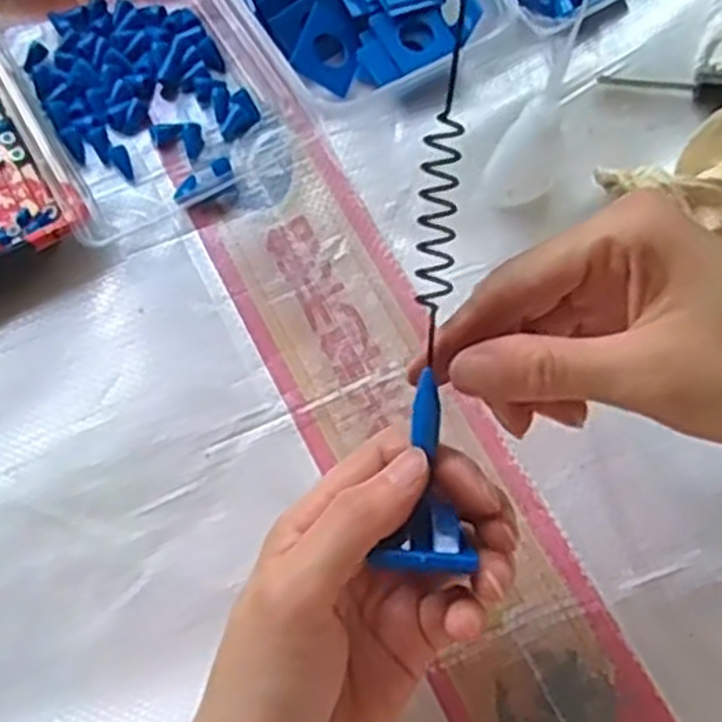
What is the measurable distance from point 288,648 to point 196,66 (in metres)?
0.30

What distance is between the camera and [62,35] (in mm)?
458

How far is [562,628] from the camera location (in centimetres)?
35.5

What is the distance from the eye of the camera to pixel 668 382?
0.27 meters

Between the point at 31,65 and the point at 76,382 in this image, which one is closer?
the point at 76,382

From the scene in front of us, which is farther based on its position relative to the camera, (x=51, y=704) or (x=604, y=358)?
(x=51, y=704)

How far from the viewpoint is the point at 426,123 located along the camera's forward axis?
45.0 centimetres

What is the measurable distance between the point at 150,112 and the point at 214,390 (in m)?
0.16

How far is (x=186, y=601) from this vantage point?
36.4 cm

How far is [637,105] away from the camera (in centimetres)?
44.7

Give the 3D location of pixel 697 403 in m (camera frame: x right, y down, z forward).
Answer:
(0.097, 0.012, 0.270)

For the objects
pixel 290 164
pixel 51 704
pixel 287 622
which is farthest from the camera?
pixel 290 164

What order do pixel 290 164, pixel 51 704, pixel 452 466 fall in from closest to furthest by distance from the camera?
pixel 452 466 → pixel 51 704 → pixel 290 164

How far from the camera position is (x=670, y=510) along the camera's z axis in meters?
0.38

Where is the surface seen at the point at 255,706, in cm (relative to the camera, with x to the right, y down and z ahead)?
(-3.1, 10.1, 26.8)

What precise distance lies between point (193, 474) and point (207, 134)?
0.564ft

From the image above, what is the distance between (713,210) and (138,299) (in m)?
0.26

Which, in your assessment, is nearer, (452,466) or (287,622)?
(287,622)

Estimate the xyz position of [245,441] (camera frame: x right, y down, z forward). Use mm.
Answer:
(-49, 34, 386)

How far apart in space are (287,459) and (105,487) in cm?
7.6

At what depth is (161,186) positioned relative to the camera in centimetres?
43.4

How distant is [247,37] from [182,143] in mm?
61

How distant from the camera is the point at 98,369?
0.40 m
